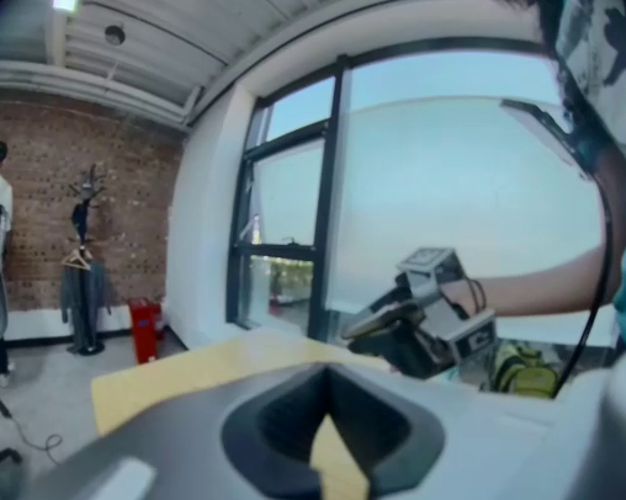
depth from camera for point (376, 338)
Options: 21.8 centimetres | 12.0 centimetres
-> 21.8 centimetres
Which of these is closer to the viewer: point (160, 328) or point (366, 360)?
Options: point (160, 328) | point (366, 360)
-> point (366, 360)
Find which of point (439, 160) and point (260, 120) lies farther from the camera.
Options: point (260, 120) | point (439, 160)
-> point (260, 120)
